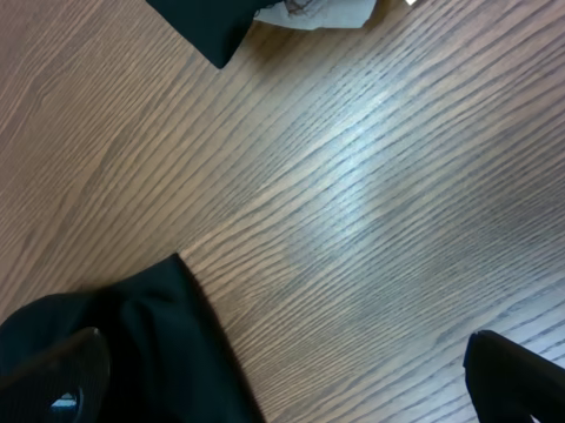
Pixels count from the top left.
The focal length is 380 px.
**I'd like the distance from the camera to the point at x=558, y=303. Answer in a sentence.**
It's about 245 millimeters away.

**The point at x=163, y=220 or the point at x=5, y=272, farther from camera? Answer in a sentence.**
It would be the point at x=5, y=272.

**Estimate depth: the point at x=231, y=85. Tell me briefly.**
Depth: 297 millimeters.

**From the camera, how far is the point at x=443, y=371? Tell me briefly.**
Maybe 278 millimeters.

